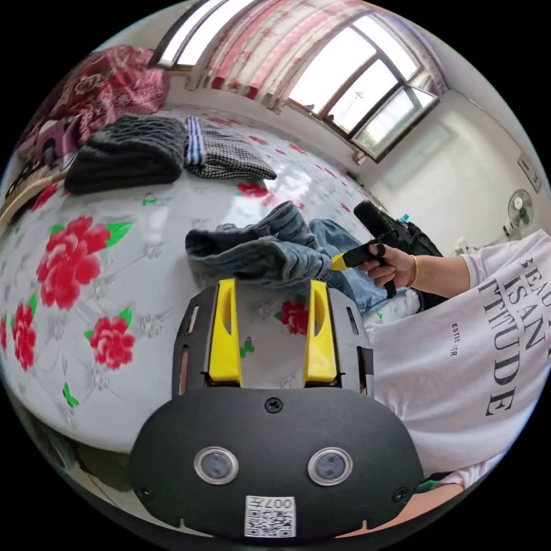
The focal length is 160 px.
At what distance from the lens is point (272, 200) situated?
1.869ft

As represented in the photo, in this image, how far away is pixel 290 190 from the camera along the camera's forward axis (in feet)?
2.295

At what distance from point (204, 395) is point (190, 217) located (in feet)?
1.345

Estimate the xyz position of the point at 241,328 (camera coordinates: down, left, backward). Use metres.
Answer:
(0.088, 0.068, -0.285)

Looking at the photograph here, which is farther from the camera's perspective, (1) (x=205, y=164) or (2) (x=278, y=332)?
(1) (x=205, y=164)

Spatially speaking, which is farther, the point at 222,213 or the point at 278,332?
the point at 222,213

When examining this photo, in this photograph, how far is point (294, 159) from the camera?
1.079 meters

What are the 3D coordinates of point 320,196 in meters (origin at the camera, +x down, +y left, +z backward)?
(-0.498, -0.252, -0.866)

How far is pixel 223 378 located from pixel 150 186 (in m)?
0.531

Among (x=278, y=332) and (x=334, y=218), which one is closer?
(x=278, y=332)

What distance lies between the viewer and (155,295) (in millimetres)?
234

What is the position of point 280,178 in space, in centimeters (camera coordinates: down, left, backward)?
(-50.9, -1.2, -72.3)

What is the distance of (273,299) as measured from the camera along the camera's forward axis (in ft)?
1.156

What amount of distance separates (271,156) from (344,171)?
2090mm

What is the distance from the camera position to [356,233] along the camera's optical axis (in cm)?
83.7

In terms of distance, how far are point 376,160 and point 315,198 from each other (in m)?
2.058

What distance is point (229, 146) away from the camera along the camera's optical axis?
495 mm

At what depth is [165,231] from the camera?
0.981 feet

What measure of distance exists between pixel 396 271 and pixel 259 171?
1.854 feet

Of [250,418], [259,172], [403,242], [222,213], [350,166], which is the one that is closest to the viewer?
[250,418]

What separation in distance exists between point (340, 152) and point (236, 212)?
8.388 ft

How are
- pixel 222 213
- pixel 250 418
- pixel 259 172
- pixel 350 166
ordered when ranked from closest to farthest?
pixel 250 418, pixel 222 213, pixel 259 172, pixel 350 166

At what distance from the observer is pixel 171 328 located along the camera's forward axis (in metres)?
0.224
